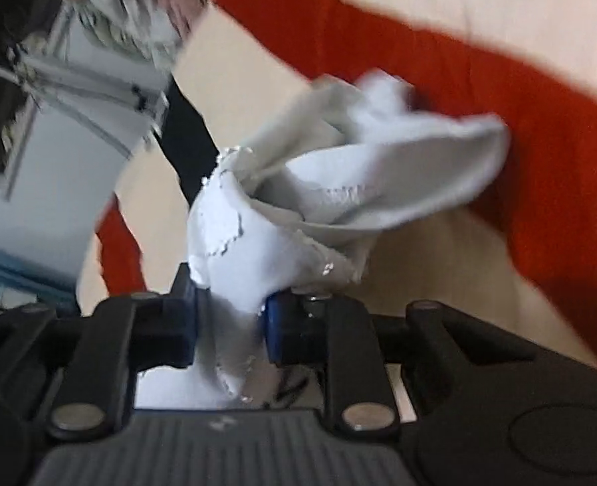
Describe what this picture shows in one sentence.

A black gripper pinches a crumpled, flaking white piece of material above a cream fabric with red and black bands.

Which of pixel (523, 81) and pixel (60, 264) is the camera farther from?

pixel (60, 264)

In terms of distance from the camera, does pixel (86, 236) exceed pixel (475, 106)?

yes

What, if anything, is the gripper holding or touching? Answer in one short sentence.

The gripper is holding a crumpled white piece of material.

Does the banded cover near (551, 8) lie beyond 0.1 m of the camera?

yes

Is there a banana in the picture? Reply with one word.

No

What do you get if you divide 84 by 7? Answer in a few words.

The result is 12.

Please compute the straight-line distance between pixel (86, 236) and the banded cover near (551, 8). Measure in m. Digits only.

2.014

